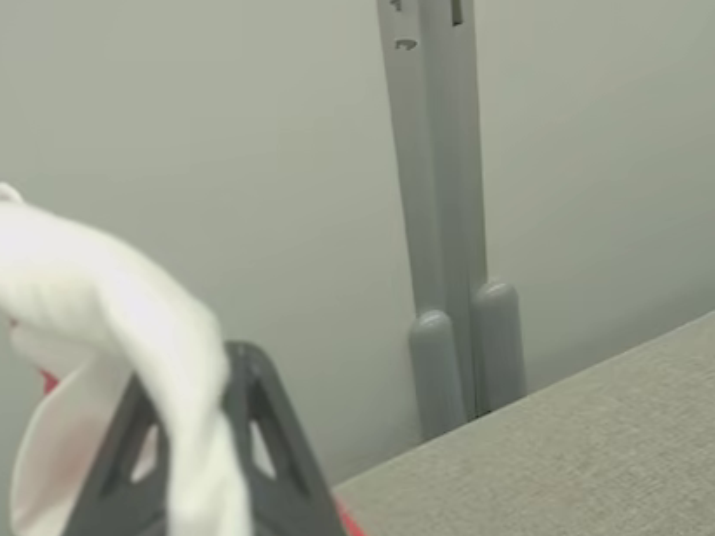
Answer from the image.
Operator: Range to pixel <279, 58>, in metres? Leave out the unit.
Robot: 0.583
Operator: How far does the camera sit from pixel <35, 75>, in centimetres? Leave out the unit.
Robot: 50.1
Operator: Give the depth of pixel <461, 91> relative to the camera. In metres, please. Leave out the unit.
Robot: 0.670
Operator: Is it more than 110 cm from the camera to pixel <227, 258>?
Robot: no
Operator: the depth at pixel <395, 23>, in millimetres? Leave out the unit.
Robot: 620
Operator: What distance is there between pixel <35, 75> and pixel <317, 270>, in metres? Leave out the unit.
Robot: 0.263
